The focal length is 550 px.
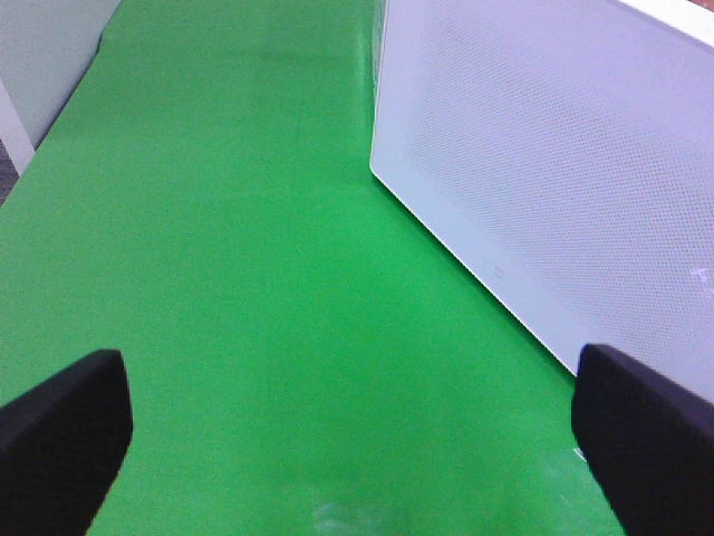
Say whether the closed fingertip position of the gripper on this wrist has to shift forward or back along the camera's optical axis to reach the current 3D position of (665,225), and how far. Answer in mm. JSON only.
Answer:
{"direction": "forward", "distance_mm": 173}

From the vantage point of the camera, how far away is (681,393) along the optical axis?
9.6cm

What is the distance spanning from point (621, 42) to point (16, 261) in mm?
459

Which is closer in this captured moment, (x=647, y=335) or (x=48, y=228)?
(x=647, y=335)

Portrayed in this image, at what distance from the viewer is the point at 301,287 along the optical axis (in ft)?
1.452

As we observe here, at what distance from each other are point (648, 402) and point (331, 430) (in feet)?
0.953

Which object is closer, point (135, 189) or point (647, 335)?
point (647, 335)

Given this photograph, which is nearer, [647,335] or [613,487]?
[613,487]

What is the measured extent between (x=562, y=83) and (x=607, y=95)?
0.097 feet

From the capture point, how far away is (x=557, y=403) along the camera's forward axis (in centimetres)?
38.2

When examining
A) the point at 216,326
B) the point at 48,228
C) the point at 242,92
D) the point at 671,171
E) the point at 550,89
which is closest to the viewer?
the point at 671,171

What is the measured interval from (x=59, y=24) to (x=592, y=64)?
569 mm

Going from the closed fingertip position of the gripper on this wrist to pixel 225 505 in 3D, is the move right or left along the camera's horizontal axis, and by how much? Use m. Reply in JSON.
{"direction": "left", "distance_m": 0.076}

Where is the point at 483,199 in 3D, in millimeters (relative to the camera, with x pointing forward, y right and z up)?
(410, 96, 33)

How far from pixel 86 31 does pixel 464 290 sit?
55.3 centimetres

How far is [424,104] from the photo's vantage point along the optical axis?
1.424 ft

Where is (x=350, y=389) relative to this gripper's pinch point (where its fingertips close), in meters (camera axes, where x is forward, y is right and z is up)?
(0.262, -0.003, -0.069)

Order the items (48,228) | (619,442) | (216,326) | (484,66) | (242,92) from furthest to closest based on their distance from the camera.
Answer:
(242,92)
(48,228)
(216,326)
(484,66)
(619,442)

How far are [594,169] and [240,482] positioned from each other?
280mm

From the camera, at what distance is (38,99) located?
22.55 inches

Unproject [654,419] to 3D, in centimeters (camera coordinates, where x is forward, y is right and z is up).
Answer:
(9.4, 5.1, -3.0)

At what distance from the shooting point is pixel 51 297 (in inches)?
16.84

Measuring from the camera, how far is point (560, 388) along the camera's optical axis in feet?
1.279

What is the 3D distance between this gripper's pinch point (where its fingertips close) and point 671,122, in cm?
23.5

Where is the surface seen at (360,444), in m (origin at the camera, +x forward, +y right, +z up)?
(0.356, 0.004, -0.129)

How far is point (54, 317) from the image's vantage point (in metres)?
0.416

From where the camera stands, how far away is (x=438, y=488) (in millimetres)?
340
